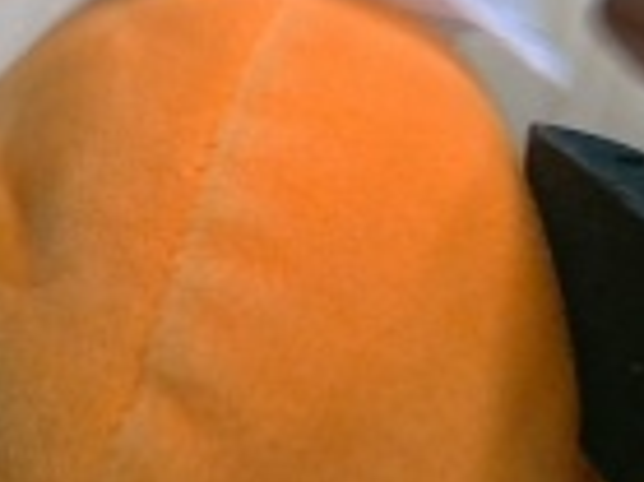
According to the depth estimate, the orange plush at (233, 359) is 3.1 inches from the camera.
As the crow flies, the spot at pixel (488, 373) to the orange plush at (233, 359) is 0.9 inches.
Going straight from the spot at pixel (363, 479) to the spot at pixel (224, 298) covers 0.7 inches.
